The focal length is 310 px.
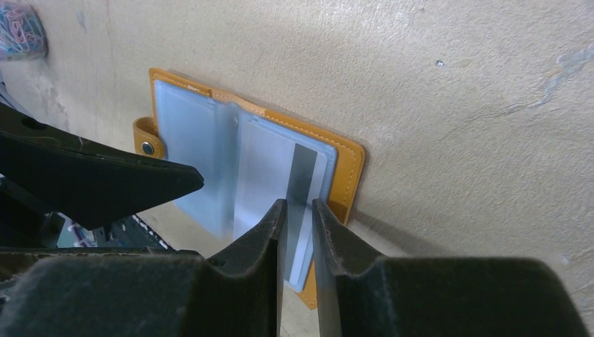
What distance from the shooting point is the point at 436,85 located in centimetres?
11.0

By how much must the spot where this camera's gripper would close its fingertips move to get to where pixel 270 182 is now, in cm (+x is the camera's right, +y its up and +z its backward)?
(-1.6, 1.0, -1.8)

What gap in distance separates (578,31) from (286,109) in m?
0.11

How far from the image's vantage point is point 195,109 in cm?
18.1

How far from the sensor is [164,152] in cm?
21.2

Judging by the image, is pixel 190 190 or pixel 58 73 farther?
pixel 58 73

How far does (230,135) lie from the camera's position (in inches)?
6.92

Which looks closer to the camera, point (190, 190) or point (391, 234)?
point (391, 234)

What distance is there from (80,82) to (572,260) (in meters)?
0.39

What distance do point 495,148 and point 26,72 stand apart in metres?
0.54

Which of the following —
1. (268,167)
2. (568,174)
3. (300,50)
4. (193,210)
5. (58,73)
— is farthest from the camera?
(58,73)

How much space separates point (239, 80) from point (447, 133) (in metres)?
0.11

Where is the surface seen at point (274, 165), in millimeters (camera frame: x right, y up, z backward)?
(-15, 4, -163)

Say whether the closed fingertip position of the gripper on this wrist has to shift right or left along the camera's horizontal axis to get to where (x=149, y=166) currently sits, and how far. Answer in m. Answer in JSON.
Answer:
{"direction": "left", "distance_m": 0.078}

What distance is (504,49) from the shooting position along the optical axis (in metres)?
0.09

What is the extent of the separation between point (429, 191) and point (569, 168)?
4.4cm

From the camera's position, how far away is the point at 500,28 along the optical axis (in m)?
0.09

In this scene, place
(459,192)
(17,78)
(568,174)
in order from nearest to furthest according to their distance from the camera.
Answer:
(568,174)
(459,192)
(17,78)

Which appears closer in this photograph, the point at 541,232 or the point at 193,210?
the point at 541,232

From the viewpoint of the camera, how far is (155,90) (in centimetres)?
19.9

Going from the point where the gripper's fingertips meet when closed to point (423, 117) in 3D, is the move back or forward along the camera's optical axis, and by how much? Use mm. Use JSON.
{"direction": "back", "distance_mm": 34}

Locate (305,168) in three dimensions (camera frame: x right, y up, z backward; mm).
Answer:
(1, 3, -150)

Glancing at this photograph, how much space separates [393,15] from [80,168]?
0.509ft

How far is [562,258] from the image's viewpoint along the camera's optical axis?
0.336ft

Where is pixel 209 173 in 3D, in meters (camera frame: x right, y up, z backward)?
(-0.059, 0.000, -0.192)

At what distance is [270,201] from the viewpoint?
0.564ft

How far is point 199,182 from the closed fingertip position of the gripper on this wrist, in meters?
0.06
